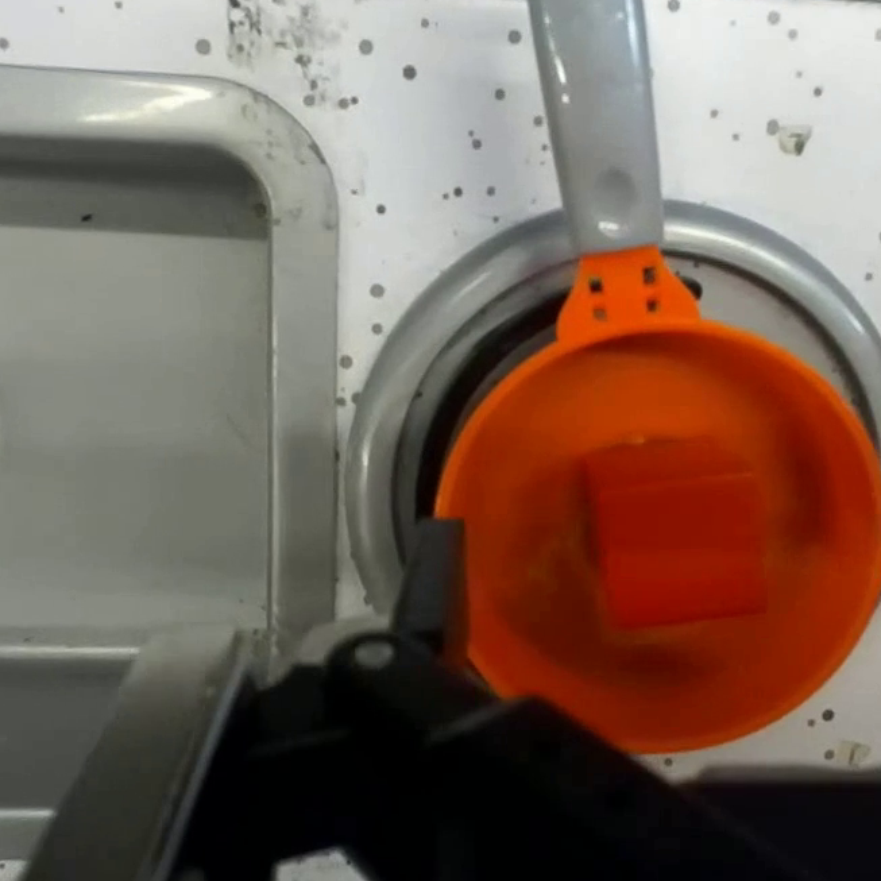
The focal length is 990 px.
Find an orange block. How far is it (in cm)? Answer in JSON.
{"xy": [677, 536], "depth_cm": 19.0}
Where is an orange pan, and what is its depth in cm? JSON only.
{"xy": [707, 694], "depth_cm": 20.6}
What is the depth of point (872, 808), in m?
0.09
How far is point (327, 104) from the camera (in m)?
0.22
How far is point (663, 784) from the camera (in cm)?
8.8
